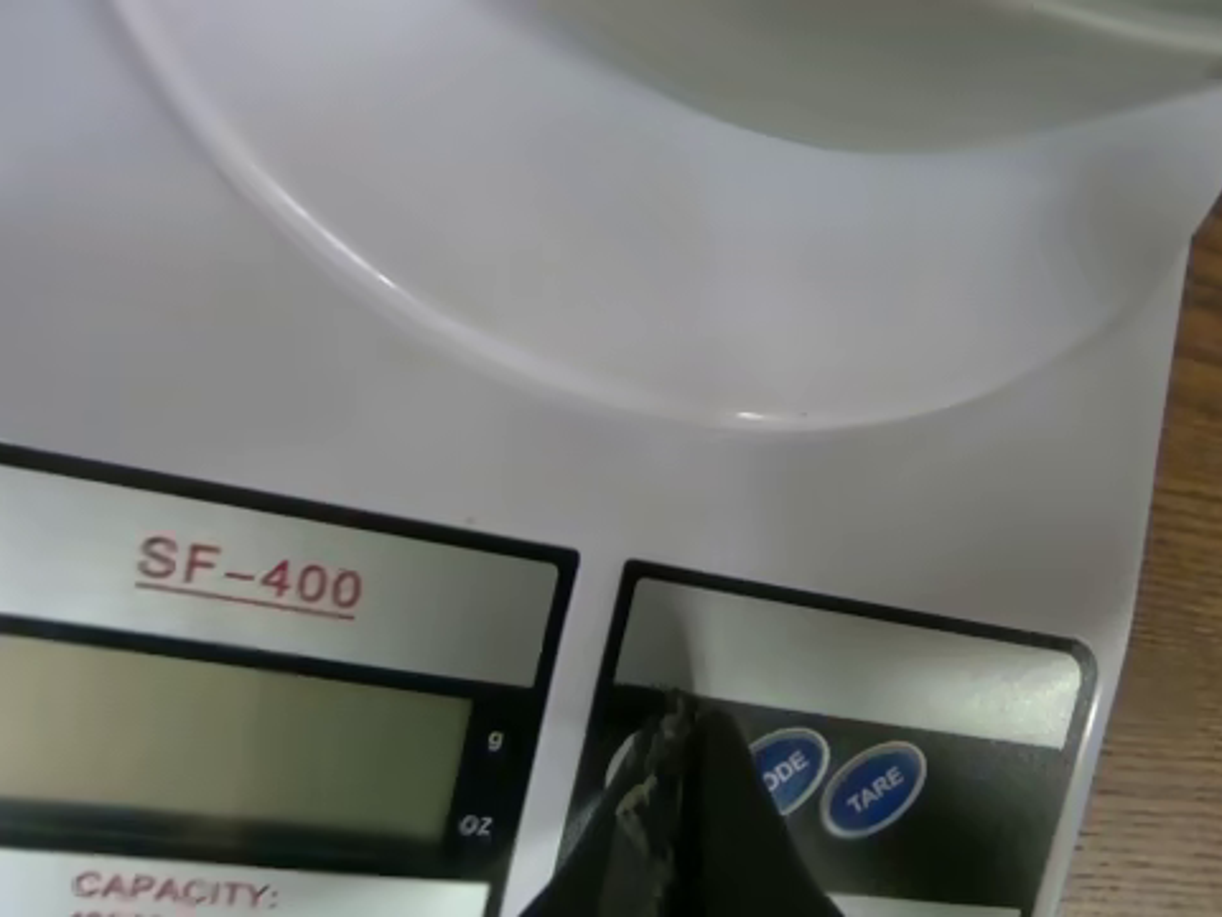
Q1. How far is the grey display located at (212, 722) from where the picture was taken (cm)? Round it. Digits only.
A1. 9

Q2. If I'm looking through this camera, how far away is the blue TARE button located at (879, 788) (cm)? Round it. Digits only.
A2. 11

